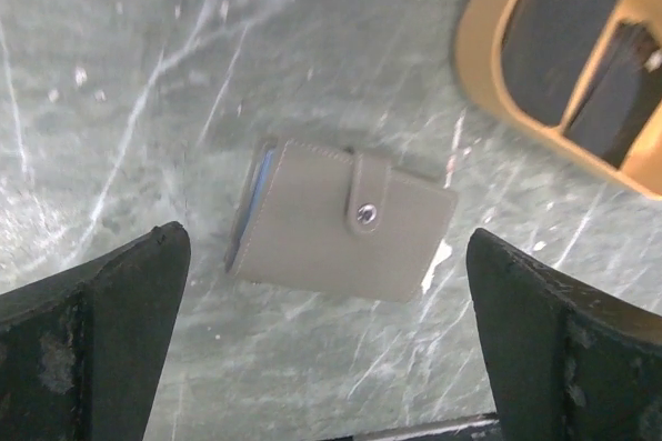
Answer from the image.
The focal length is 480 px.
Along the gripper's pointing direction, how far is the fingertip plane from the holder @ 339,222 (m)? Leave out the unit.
0.054
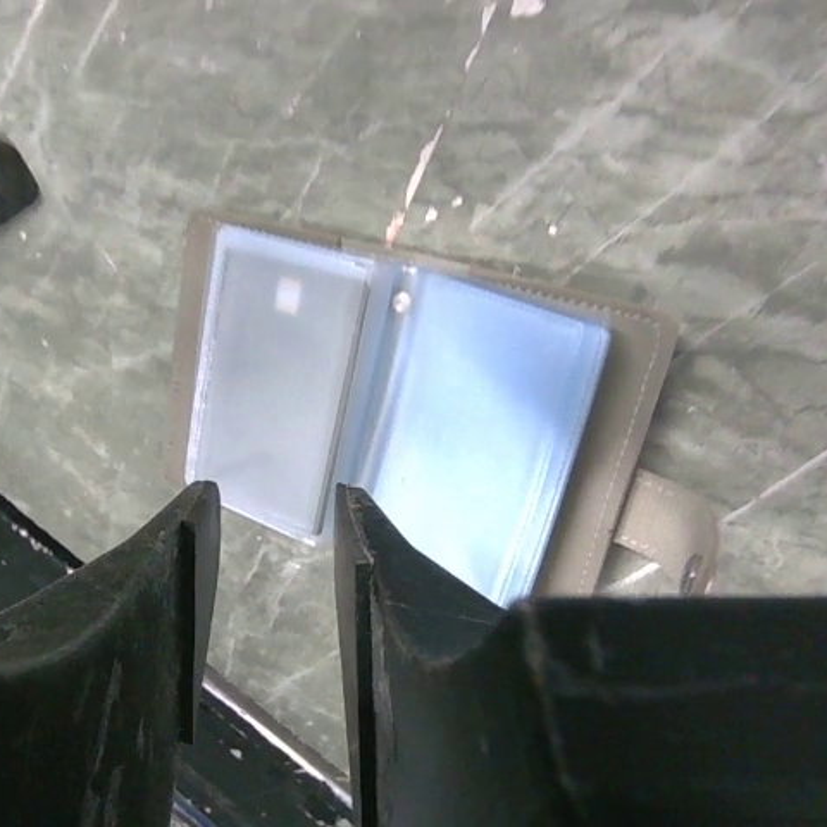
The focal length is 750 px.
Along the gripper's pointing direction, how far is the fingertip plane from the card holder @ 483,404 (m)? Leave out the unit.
0.057
